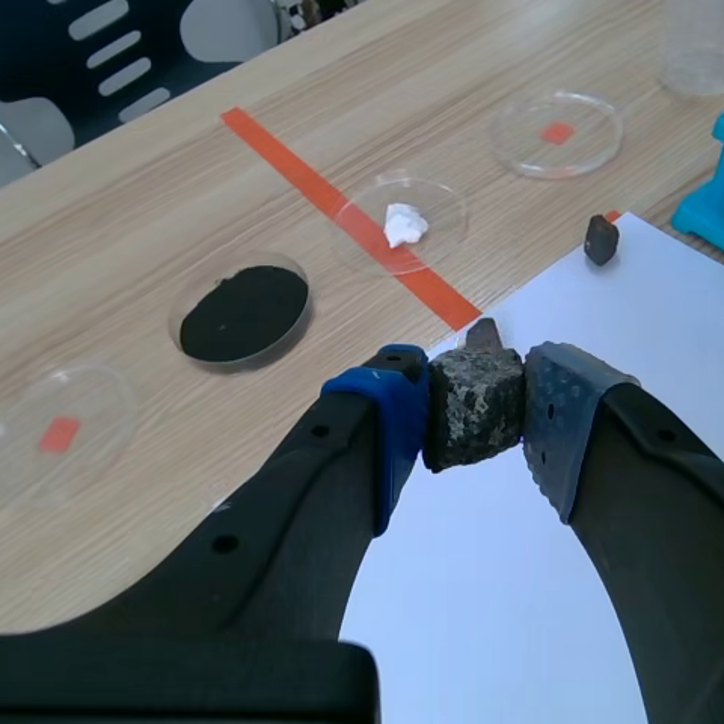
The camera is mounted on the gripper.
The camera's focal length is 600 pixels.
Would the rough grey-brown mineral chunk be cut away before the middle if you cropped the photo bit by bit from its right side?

yes

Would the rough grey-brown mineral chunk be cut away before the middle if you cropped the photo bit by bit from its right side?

yes

